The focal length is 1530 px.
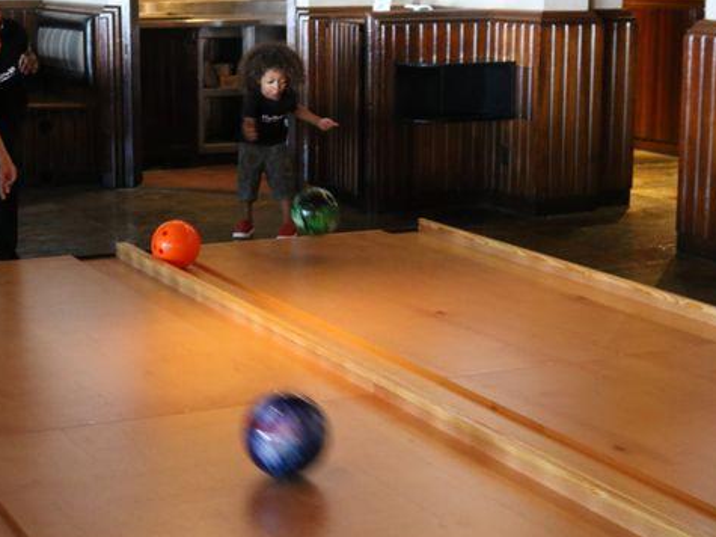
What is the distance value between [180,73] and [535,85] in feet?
10.1

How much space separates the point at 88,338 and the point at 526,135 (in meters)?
4.87

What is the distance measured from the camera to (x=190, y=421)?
12.7 feet

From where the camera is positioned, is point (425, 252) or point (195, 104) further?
point (195, 104)

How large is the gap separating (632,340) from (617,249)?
338 cm

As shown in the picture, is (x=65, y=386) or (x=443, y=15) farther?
(x=443, y=15)

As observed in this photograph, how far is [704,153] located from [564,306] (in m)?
2.83

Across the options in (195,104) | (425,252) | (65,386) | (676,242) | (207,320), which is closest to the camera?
(65,386)

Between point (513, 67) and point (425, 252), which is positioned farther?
point (513, 67)

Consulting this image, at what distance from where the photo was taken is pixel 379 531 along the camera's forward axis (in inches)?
124

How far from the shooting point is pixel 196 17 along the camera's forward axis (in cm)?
1157

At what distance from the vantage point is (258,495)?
3345 mm

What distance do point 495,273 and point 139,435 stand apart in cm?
225

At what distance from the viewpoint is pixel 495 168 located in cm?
937

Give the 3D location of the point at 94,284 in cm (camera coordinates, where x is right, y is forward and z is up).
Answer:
(-95, 549, -6)

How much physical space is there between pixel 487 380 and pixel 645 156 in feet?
25.4

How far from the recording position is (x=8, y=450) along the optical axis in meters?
3.65

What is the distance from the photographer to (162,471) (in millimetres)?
3484

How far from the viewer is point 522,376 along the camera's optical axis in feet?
14.0

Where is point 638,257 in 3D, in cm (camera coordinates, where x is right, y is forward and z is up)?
(143, 782, 6)

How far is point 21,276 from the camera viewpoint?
5.64 meters

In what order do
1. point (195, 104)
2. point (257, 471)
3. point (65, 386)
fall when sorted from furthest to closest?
point (195, 104), point (65, 386), point (257, 471)

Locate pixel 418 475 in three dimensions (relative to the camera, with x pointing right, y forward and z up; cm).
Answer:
(14, 347, -47)
